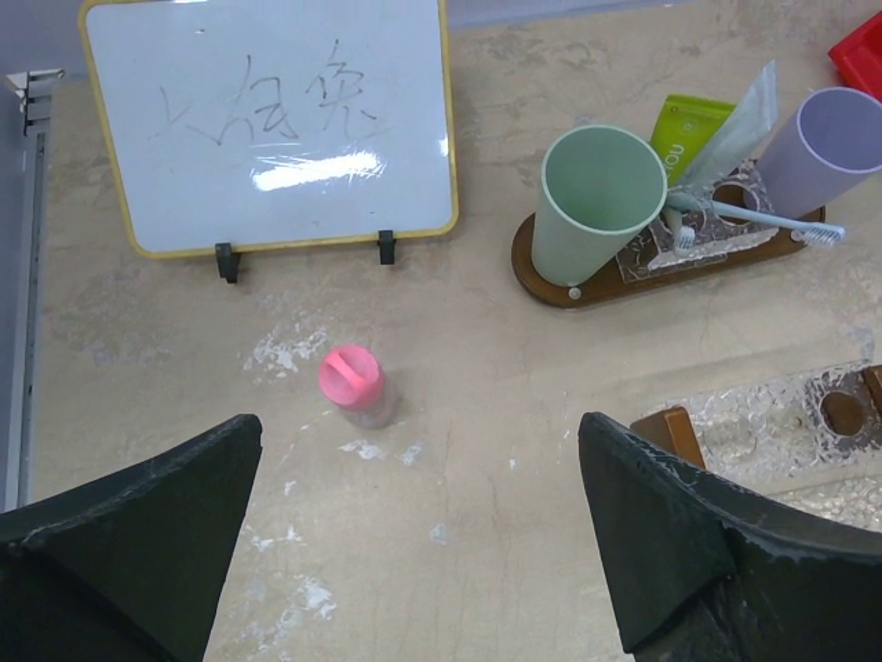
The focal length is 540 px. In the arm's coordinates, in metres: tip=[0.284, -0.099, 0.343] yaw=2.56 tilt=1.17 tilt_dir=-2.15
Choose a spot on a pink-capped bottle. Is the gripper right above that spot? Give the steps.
Pink-capped bottle: at (353, 382)
Going straight down, the gripper lands at: (436, 493)
Gap right in the picture ≈ -0.051 m
Gap up in the picture ≈ 0.061 m
Picture right, in the arm's axes = (cos(yaw), sin(yaw)) = (cos(2.56), sin(2.56)) = (-0.836, 0.549)
Picture up, in the arm's axes = (-sin(yaw), cos(yaw)) = (-0.549, -0.836)
Move = gap right · picture right + gap up · picture up = -0.051 · (-0.836, 0.549) + 0.061 · (-0.549, -0.836) = (0.009, -0.079) m
New position = tip + move = (0.284, -0.099) + (0.009, -0.079) = (0.293, -0.178) m
Length of the move = √(0.009² + (-0.079)²) = 0.080 m
Lined up (within 0.02 m)? 0.080 ≥ 0.02, so no
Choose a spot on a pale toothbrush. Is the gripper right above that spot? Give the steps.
Pale toothbrush: at (816, 233)
Going straight down, the gripper lands at: (436, 493)
Gap right in the picture ≈ 0.264 m
Gap up in the picture ≈ 0.161 m
Picture right, in the arm's axes = (cos(yaw), sin(yaw)) = (cos(2.56), sin(2.56)) = (-0.836, 0.549)
Picture up, in the arm's axes = (-sin(yaw), cos(yaw)) = (-0.549, -0.836)
Move = gap right · picture right + gap up · picture up = 0.264 · (-0.836, 0.549) + 0.161 · (-0.549, -0.836) = (-0.309, 0.010) m
New position = tip + move = (0.284, -0.099) + (-0.309, 0.010) = (-0.025, -0.089) m
Length of the move = √((-0.309)² + 0.010²) = 0.309 m
Lined up (within 0.02 m)? 0.309 ≥ 0.02, so no
